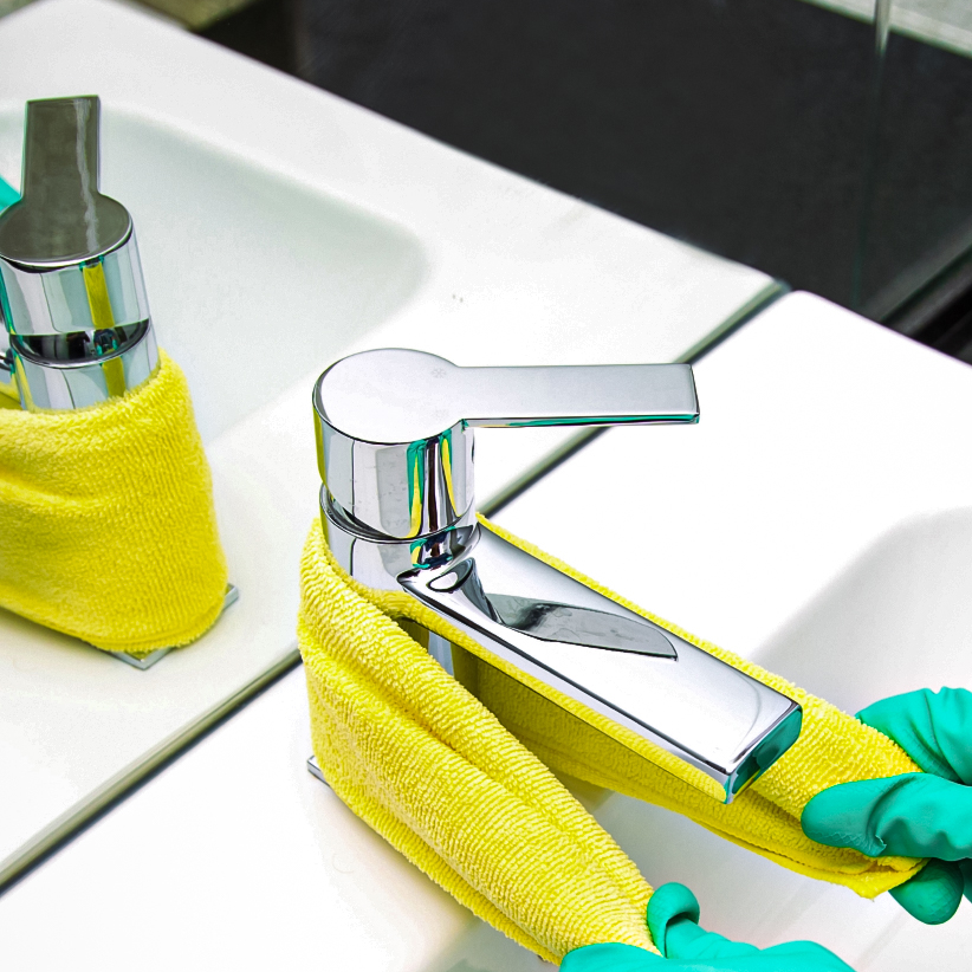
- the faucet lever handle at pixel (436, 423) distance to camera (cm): 78
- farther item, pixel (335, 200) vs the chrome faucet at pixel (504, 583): pixel (335, 200)
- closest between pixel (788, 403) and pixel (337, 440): pixel (337, 440)
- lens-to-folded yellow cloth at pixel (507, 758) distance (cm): 82
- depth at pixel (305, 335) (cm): 99
